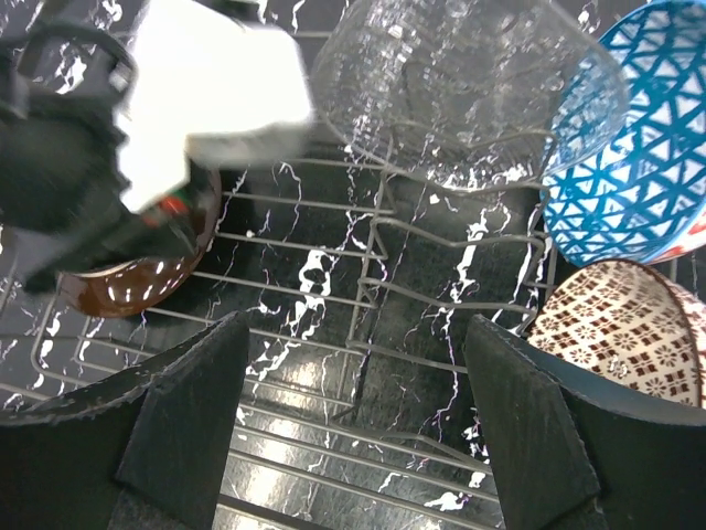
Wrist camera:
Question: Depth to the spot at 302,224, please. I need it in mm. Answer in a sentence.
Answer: The depth at the spot at 302,224 is 314 millimeters.

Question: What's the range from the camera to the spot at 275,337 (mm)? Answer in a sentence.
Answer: The spot at 275,337 is at a depth of 297 millimeters.

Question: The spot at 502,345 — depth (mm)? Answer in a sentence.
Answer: The estimated depth of the spot at 502,345 from the camera is 112 millimeters.

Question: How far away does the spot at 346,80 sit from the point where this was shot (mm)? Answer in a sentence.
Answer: The camera sees the spot at 346,80 at a depth of 337 millimeters.

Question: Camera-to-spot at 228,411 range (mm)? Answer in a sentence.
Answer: The z-distance from the camera to the spot at 228,411 is 129 millimeters.

